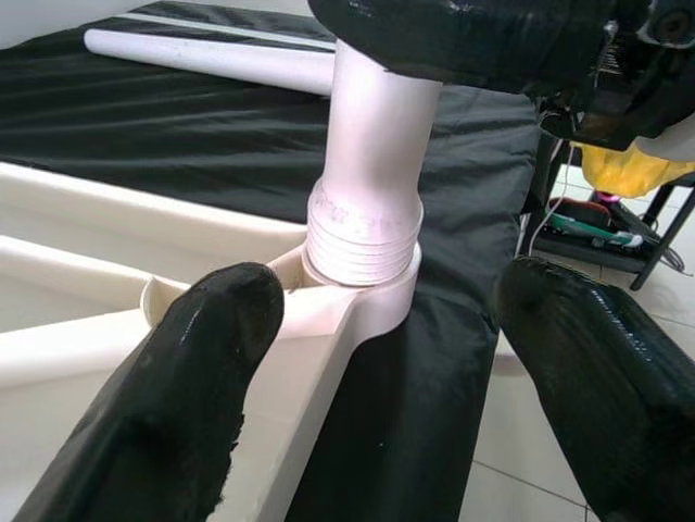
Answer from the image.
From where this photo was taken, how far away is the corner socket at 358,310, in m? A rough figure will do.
Roughly 0.23 m.
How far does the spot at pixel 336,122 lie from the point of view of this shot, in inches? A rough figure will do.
It's 7 in away.
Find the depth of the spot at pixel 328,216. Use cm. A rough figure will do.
The spot at pixel 328,216 sits about 21 cm away.
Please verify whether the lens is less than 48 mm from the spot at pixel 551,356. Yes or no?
No.
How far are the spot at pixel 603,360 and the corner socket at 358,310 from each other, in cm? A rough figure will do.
roughly 16 cm
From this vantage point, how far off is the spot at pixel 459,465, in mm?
It's 193 mm away.
